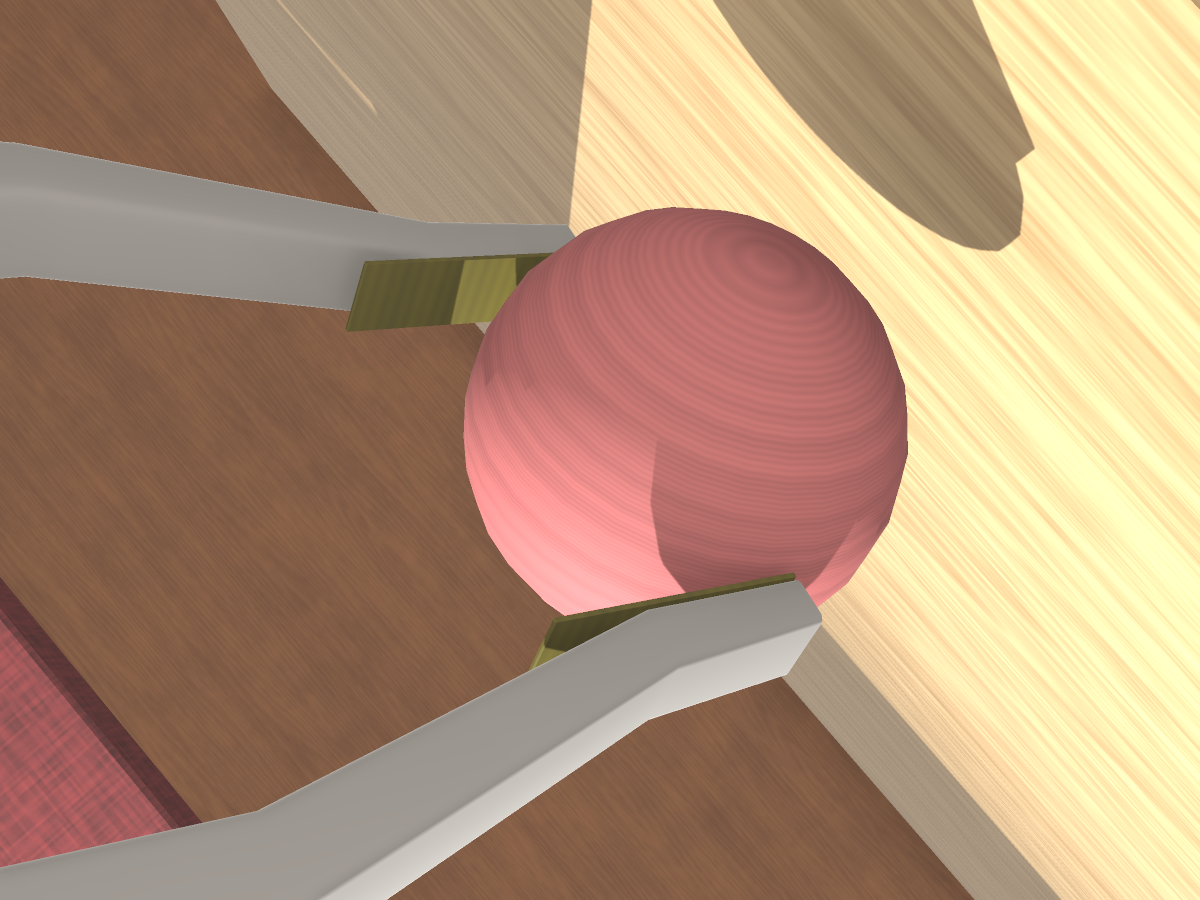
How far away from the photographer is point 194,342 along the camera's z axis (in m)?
1.42

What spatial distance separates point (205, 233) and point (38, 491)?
1.27m

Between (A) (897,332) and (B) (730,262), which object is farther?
(A) (897,332)

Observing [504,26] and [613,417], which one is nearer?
[613,417]

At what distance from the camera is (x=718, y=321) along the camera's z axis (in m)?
0.20

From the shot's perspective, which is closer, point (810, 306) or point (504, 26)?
point (810, 306)

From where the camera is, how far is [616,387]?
0.20m

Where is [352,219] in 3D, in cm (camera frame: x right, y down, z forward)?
(-3.7, -3.5, 23.3)

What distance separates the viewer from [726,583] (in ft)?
0.69

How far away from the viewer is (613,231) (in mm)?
220

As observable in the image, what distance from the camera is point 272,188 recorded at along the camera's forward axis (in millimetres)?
1436

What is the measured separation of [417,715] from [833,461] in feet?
4.00

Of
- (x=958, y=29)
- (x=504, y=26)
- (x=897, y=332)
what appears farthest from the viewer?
(x=504, y=26)

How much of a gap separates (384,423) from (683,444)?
48.44 inches

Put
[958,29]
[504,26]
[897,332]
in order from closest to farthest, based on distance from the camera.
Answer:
[958,29] → [897,332] → [504,26]

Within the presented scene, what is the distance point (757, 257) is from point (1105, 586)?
0.493ft

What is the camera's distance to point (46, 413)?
1415 mm

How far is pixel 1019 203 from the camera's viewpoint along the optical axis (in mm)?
221

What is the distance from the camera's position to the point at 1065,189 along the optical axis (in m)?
0.20

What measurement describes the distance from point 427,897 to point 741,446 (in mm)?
1247

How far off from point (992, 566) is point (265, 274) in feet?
0.76

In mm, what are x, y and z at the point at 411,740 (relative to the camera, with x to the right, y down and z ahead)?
(-21, 32, 170)

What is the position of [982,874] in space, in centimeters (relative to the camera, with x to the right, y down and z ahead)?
(27.4, 30.4, 110.7)
